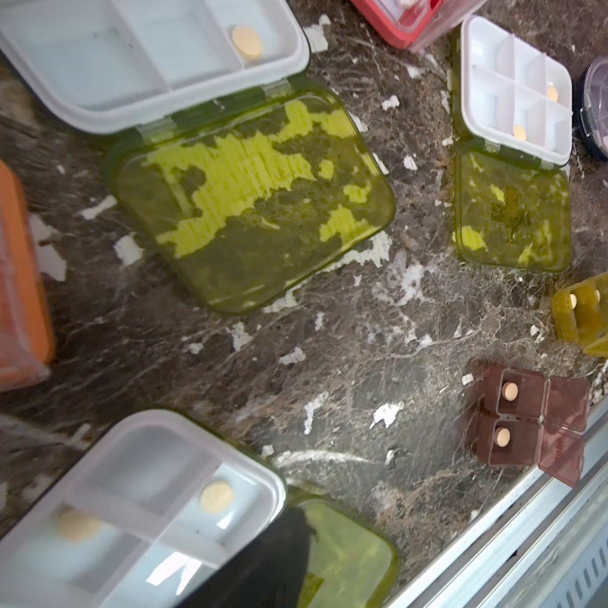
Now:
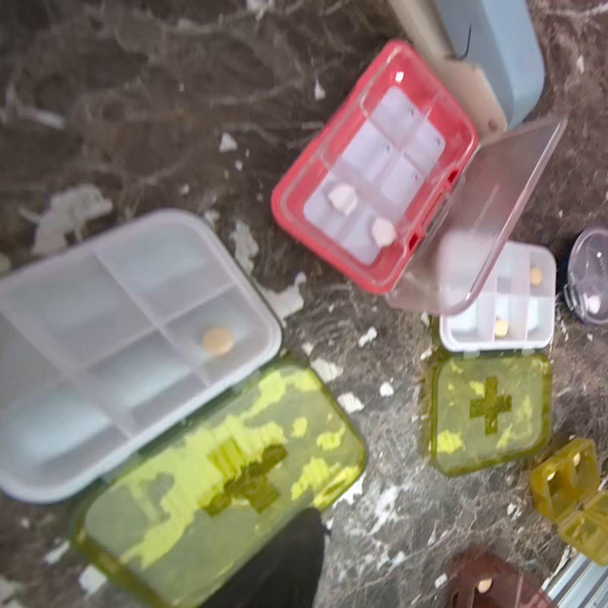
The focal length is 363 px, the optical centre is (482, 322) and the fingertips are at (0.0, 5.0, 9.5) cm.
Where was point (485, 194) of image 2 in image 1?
out of view
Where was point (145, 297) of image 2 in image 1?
out of view
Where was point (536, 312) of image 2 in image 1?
[553, 134]
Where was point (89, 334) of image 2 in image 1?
out of view
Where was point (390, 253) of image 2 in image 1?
[414, 12]
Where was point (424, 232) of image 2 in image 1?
out of view
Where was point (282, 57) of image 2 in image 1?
out of view
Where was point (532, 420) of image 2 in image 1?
[552, 246]
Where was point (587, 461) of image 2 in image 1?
out of view
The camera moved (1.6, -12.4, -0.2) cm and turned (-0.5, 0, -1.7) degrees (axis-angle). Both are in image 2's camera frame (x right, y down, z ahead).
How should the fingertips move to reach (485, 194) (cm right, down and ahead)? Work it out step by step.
In image 1: out of view, so can't triangulate
Depth ≈ 18.4 cm
Right of the camera ≈ 0.2 cm
Down from the camera ≈ -6.1 cm
Offset = (right, down, depth) - fingertips = (0.2, -6.1, 18.4) - (0.0, 5.0, 9.5) = (0.2, -11.1, 8.9) cm
Would closing now pinch that exact spot? no
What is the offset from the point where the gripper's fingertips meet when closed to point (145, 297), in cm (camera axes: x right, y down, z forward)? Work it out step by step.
In image 1: out of view, so can't triangulate
Depth ≈ 13.3 cm
Right of the camera = (x - centre x) · depth / focal length = (145 - 482) · 13.3 / 363 = -12.3 cm
Down from the camera = (y - centre y) · depth / focal length = (297 - 322) · 13.3 / 363 = -0.9 cm
Offset = (right, down, depth) - fingertips = (-12.3, -0.9, 13.3) - (0.0, 5.0, 9.5) = (-12.3, -5.9, 3.8) cm
Would closing now pinch that exact spot? no
